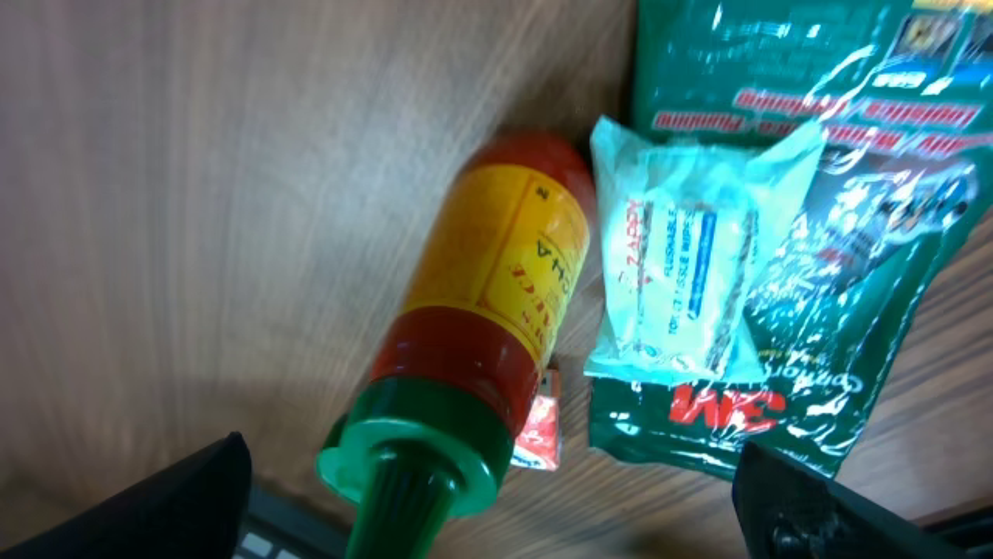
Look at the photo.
[request] How much further along its pointing direction must the tool tip go to reach the level of the red packet?
[A] 0.28 m
[B] 0.44 m
[C] 0.17 m
[D] 0.11 m
[reply] C
[request] sideways offset the red packet vs gripper
[A] left by 0.03 m
[B] right by 0.03 m
[reply] B
[request] The sauce bottle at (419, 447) is to the right of the end effector, true?
[A] No
[B] Yes
[reply] A
